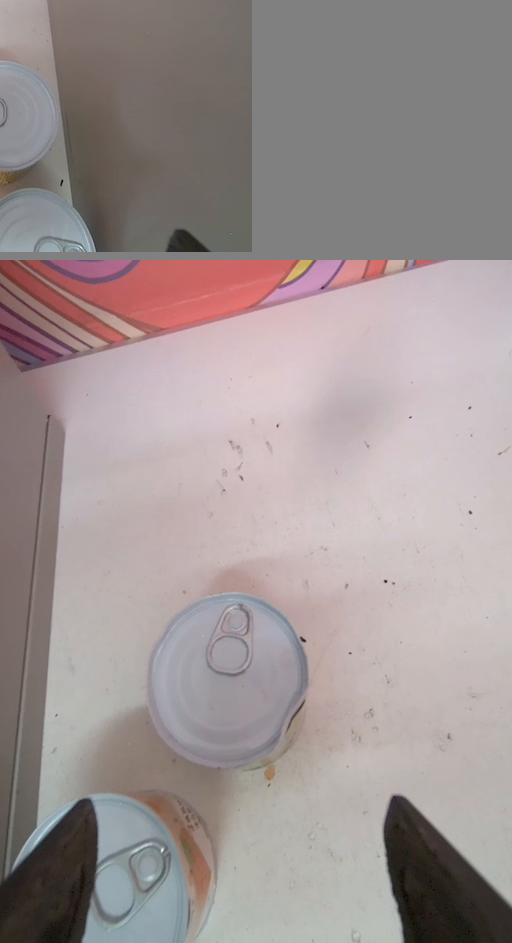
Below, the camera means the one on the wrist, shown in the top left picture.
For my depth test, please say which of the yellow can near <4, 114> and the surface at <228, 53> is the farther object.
the yellow can near <4, 114>

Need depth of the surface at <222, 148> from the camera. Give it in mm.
~148 millimetres

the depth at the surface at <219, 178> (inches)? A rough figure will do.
~6 inches

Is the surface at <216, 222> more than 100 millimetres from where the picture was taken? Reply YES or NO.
YES

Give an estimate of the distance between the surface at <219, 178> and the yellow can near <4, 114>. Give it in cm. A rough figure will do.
~14 centimetres

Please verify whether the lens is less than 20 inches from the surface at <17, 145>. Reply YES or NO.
YES

